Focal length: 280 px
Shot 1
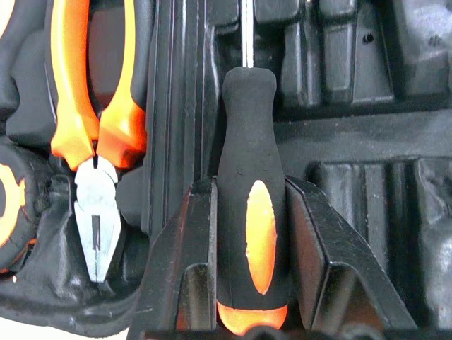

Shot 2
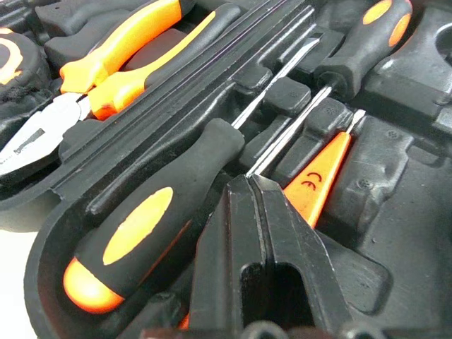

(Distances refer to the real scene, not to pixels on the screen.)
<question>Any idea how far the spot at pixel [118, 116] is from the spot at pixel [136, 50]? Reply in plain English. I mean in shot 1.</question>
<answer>Straight-line distance, the spot at pixel [118, 116] to the spot at pixel [136, 50]: 2.7 cm.</answer>
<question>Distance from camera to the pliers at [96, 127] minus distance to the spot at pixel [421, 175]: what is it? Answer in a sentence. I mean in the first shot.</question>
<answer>From the viewpoint, the pliers at [96, 127] are farther than the spot at pixel [421, 175] by approximately 3.1 cm.</answer>
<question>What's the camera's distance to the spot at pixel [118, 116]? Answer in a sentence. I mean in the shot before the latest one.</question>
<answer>The camera is separated from the spot at pixel [118, 116] by 10.3 cm.</answer>
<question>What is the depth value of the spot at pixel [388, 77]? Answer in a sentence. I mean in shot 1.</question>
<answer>From where the picture was taken, the spot at pixel [388, 77] is about 9.4 cm away.</answer>
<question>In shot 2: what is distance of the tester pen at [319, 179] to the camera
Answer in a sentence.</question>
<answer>The distance between the lens and the tester pen at [319, 179] is 10.1 cm.</answer>
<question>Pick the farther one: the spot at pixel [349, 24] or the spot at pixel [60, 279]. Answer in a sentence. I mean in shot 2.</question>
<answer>Ranking the spot at pixel [349, 24] and the spot at pixel [60, 279] by depth, the farther comes out as the spot at pixel [349, 24].</answer>
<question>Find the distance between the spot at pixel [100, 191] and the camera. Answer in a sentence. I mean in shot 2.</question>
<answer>Along the camera's viewing axis, the spot at pixel [100, 191] is 9.8 cm out.</answer>
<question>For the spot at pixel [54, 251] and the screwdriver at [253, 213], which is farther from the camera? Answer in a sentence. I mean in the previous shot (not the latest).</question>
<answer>Of the spot at pixel [54, 251] and the screwdriver at [253, 213], the more distant from the viewpoint is the spot at pixel [54, 251].</answer>
